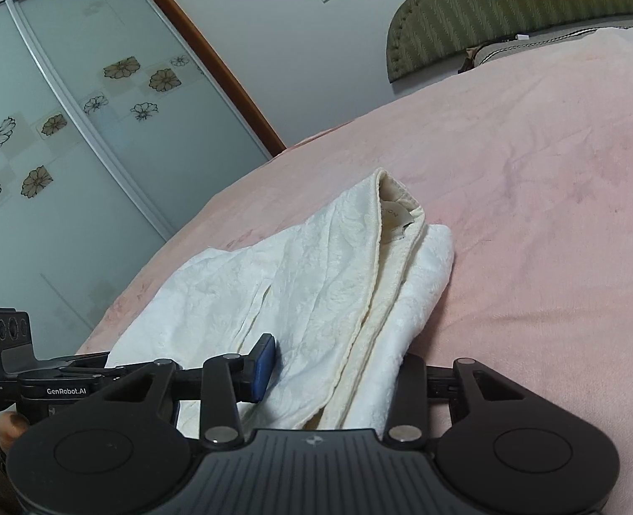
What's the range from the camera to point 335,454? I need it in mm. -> About 51 millimeters.
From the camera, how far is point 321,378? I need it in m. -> About 0.102 meters.
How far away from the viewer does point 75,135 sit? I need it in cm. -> About 84.9 centimeters.
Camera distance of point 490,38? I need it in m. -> About 0.856 meters.
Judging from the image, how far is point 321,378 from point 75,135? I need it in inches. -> About 50.2 inches.
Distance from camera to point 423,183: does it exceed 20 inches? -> No.
